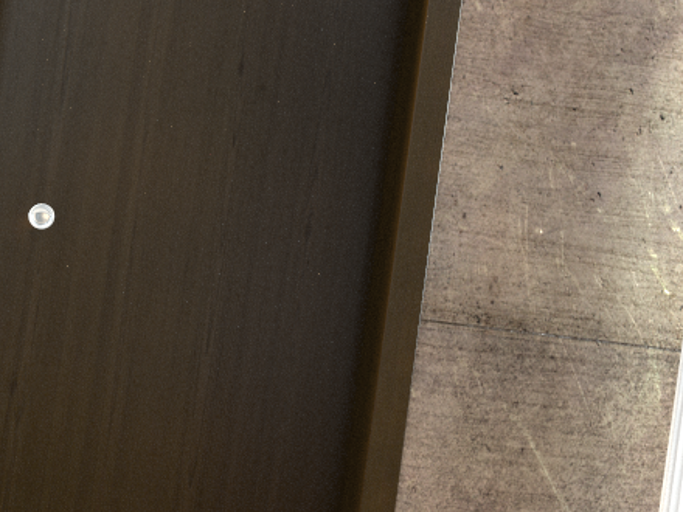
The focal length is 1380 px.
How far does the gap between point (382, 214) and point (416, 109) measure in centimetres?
30

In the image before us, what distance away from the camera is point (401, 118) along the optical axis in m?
2.79

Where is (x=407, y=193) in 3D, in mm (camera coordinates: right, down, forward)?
(128, -122, 2670)

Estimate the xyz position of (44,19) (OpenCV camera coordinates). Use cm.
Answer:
(-60, -48, 279)

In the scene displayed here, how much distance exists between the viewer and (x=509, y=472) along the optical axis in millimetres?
2749

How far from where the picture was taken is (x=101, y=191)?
283 cm

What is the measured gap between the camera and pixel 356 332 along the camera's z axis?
9.60 feet

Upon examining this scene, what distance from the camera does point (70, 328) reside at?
2.85m

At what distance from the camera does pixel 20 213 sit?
2.82m

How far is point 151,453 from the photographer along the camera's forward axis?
2.89 meters

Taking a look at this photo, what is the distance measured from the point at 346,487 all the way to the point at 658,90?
1037mm

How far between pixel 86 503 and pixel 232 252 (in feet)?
1.94

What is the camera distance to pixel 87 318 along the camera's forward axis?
285cm

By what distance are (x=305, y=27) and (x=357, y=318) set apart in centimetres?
62

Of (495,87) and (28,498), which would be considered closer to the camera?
(495,87)

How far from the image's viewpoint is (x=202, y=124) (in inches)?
112

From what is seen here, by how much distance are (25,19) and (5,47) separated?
7 cm

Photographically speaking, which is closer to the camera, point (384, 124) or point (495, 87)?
point (495, 87)

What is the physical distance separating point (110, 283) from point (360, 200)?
544 millimetres

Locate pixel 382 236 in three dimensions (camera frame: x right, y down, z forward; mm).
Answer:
(85, -41, 2842)
